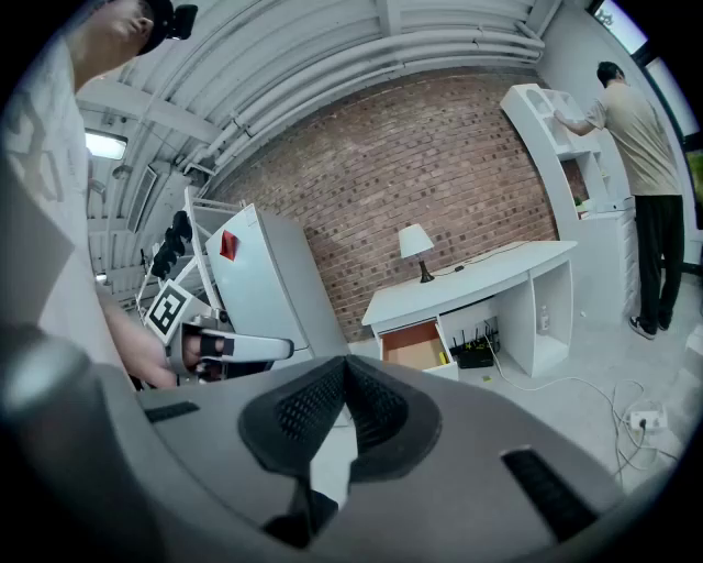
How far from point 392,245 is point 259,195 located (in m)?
1.38

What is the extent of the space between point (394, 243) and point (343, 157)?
84.9 cm

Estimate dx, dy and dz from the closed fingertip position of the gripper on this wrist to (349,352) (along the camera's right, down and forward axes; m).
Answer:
(0.010, 0.613, 1.299)

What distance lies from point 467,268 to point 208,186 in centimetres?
264.9

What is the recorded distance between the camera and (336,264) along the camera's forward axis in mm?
1381

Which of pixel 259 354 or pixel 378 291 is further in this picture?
pixel 378 291

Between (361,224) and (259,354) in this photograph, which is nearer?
(259,354)

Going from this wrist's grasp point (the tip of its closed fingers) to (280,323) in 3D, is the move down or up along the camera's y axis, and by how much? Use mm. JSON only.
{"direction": "down", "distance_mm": 202}

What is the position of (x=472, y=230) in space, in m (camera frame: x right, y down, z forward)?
(0.951, -0.365, 1.085)

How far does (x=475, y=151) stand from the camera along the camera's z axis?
3.159 feet

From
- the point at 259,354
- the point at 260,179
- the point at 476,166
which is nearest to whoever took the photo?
the point at 259,354

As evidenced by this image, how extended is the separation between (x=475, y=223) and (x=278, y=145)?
1.92 metres

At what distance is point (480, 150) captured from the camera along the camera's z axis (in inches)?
37.29

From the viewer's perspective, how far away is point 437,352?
702 millimetres

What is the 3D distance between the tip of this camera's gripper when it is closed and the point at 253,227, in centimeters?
92.3

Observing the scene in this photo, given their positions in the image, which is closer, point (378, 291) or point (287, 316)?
point (287, 316)

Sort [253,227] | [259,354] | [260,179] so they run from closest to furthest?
[259,354], [253,227], [260,179]

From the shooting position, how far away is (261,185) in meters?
1.43

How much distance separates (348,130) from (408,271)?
1.32 metres

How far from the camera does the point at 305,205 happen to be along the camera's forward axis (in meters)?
1.36

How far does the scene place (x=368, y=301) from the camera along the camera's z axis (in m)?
1.36

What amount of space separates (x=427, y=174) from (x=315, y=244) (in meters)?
1.08

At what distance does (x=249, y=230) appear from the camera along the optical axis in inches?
31.90

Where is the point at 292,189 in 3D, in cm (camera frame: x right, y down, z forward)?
(-51.6, -80.0, 136.5)

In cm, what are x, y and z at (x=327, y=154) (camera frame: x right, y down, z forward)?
(-18.8, -107.1, 124.6)

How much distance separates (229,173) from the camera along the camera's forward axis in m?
1.51

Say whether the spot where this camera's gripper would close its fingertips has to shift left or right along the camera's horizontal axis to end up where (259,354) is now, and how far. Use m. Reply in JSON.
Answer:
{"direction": "left", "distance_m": 0.093}
